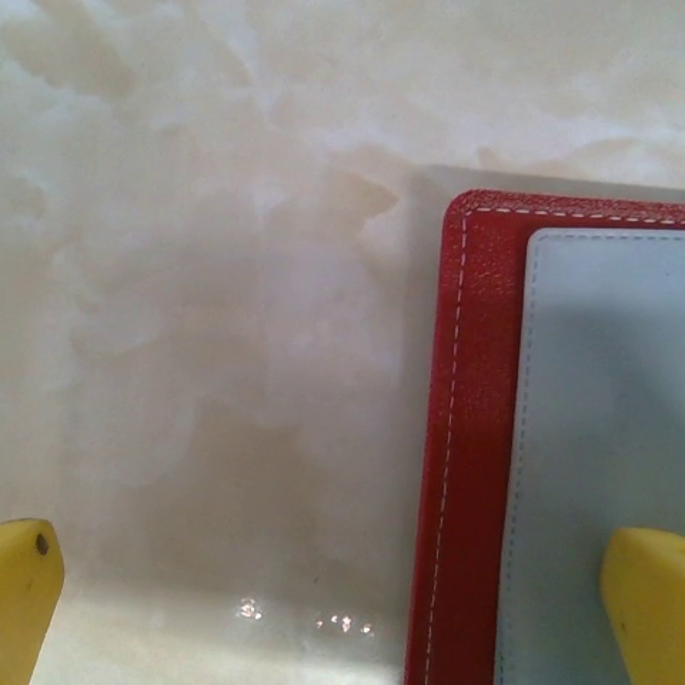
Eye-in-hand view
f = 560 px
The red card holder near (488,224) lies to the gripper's right.
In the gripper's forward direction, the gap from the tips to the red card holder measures 1 inch.
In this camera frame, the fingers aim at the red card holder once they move up.
